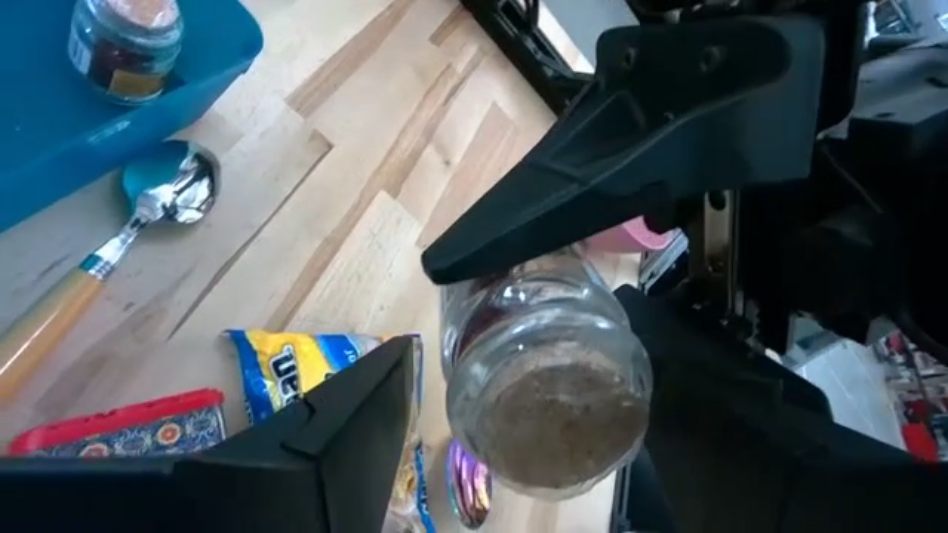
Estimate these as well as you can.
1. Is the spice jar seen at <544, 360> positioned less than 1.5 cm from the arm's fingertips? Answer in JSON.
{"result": false}
